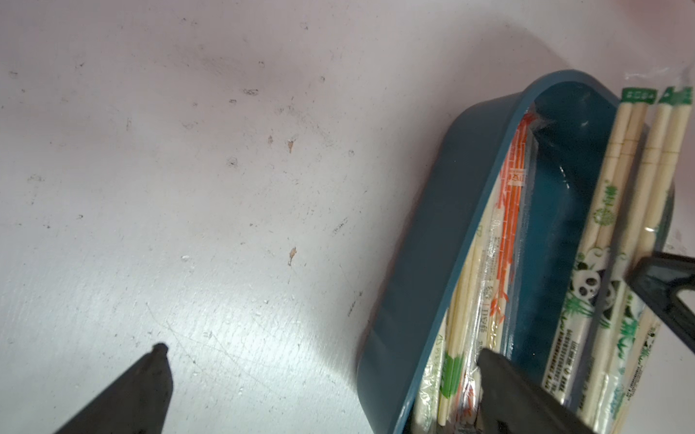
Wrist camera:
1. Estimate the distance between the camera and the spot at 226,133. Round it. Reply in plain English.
The distance between the lens and the spot at 226,133 is 0.17 m.
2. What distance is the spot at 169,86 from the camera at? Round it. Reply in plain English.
The spot at 169,86 sits 0.15 m from the camera.
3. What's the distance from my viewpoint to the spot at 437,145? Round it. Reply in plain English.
The spot at 437,145 lies at roughly 0.23 m from the camera.
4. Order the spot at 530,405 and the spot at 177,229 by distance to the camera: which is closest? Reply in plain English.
The spot at 530,405 and the spot at 177,229 differ in depth, and the closer of them is the spot at 530,405.
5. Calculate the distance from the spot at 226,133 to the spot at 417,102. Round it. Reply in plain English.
From the spot at 226,133 to the spot at 417,102 it is 0.12 m.
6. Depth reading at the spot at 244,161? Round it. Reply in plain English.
The spot at 244,161 lies at roughly 0.18 m from the camera.
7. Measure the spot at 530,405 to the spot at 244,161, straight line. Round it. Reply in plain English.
Taking depth into account, the spot at 530,405 and the spot at 244,161 are 0.15 m apart.
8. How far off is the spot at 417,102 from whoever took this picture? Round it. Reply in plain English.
Relative to the camera, the spot at 417,102 sits at a depth of 0.21 m.
